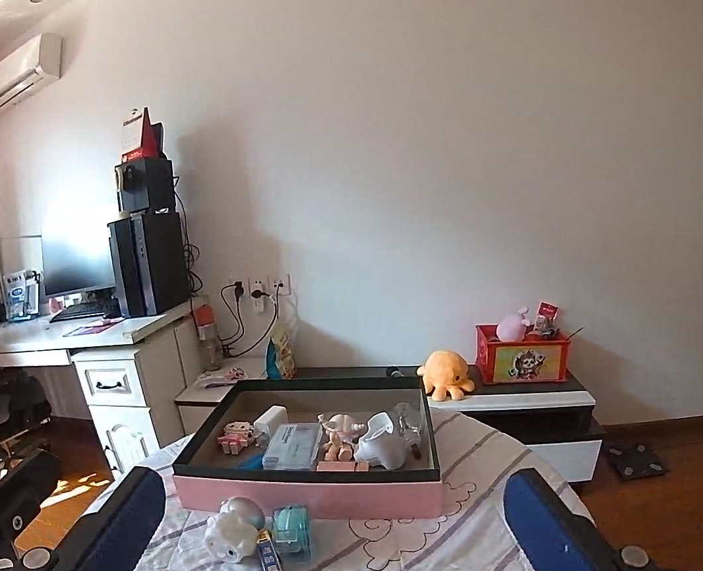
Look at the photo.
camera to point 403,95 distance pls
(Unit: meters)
Looks like 1.456 m.
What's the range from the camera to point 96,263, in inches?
Estimated at 59.5 in.
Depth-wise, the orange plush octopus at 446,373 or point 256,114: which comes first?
Should be the orange plush octopus at 446,373.
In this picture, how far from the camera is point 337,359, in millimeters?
Close to 1620 mm.
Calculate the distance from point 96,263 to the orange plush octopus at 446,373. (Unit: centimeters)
approx 147.8 cm
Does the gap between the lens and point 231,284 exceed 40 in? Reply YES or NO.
YES
